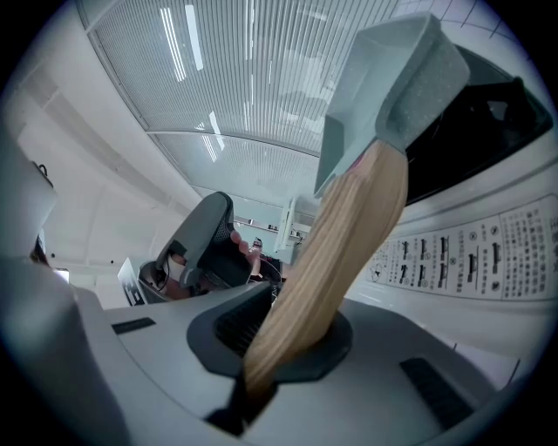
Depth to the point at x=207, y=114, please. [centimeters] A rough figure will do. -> 69 centimeters.
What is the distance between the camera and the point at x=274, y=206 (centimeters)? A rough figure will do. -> 201 centimeters.
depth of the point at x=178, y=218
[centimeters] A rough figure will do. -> 315 centimeters.
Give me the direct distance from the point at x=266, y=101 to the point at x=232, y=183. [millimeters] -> 1159 millimeters.
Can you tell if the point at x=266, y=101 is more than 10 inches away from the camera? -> Yes.
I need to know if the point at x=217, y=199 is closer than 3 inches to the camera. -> No.
